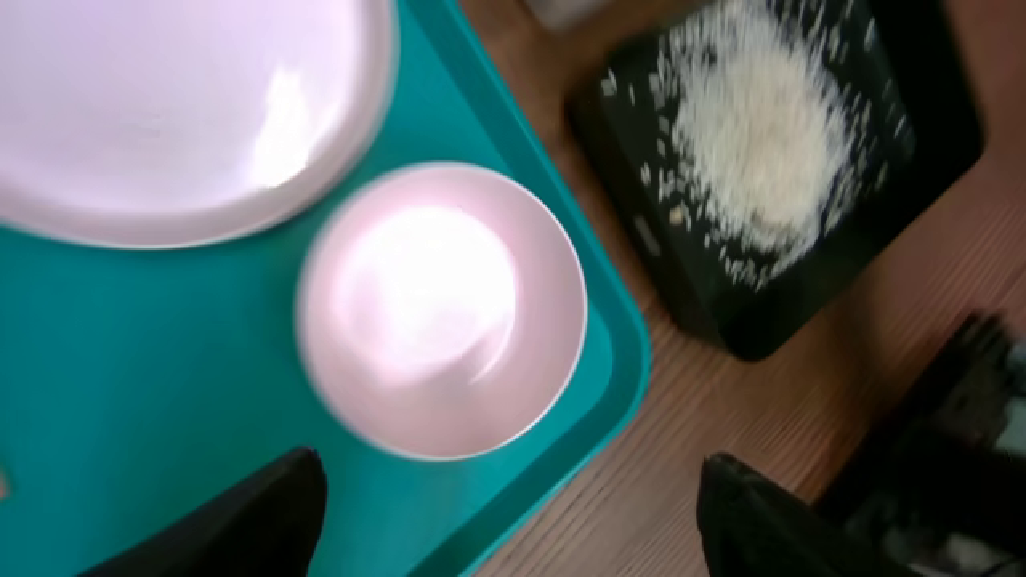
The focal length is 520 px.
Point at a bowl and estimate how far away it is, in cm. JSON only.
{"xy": [443, 313], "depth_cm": 24.2}
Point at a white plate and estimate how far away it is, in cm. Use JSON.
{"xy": [194, 106], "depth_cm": 21.2}
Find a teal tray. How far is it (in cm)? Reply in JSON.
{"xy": [157, 399], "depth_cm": 21.4}
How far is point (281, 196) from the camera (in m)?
0.22
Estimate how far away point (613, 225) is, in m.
0.29
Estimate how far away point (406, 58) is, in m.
0.25
